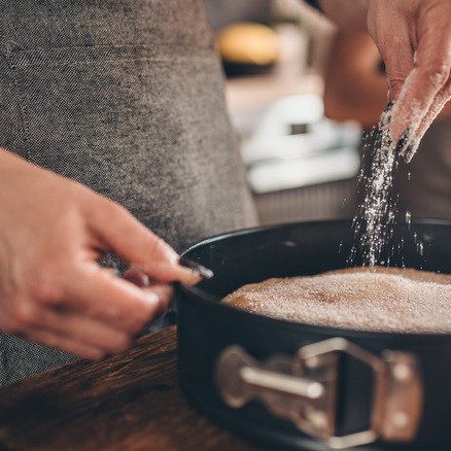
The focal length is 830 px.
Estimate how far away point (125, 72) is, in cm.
56.2
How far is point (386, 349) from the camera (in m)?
0.394
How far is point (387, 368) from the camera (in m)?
0.393
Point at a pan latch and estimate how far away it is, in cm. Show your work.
Pixel: (318, 389)
Opposite edges: (215, 375), (421, 402)
Span in pixels = √((421 − 215)² + (402 − 375)²) = 208 px
Physical span ≈ 10.0 cm
Depth = focal length × physical span / span in pixels = 830 × 10.0 / 208 = 39.9 cm
